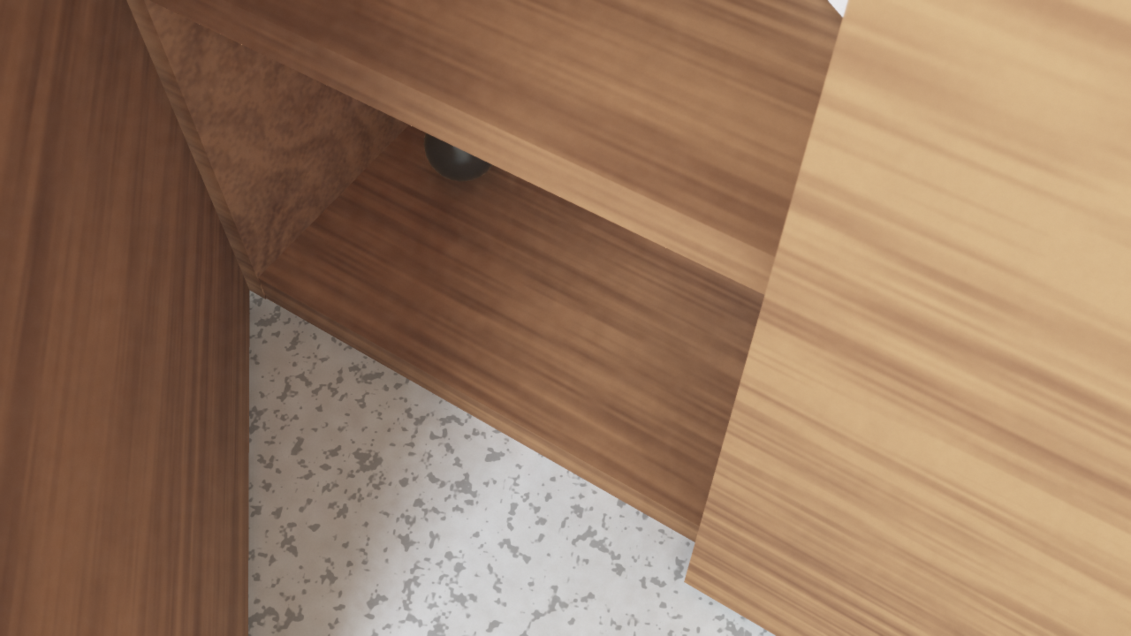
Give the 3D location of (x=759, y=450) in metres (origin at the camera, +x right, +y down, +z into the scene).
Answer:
(0.046, 0.031, 0.246)

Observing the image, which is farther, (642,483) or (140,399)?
(642,483)

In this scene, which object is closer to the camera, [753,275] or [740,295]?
[753,275]

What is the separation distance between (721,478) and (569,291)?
13.4cm

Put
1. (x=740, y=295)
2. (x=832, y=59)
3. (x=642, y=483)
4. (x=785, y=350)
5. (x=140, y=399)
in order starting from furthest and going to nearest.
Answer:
1. (x=740, y=295)
2. (x=642, y=483)
3. (x=140, y=399)
4. (x=785, y=350)
5. (x=832, y=59)

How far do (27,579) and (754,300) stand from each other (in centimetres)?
26.6

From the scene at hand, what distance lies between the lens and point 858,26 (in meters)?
0.145

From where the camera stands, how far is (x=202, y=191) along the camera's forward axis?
34.3 cm

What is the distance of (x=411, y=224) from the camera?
40.2 centimetres

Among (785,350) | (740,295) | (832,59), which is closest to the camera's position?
(832,59)

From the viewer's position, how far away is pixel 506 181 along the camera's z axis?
415 mm

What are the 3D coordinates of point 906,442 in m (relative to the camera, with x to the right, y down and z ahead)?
(0.069, 0.025, 0.211)

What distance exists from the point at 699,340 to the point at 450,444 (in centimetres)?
9.6

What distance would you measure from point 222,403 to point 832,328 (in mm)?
210

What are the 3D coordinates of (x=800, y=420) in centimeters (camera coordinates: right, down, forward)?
(5.2, 2.3, 22.7)

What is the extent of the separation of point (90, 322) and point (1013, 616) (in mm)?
216

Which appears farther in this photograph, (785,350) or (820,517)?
(820,517)

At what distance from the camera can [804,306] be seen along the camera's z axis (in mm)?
197

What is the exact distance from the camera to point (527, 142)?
234 mm

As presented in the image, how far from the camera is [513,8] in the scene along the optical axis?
259 mm

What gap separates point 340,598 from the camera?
1.090ft

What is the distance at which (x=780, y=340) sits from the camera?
0.687 ft

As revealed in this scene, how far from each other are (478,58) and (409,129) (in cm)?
18.8
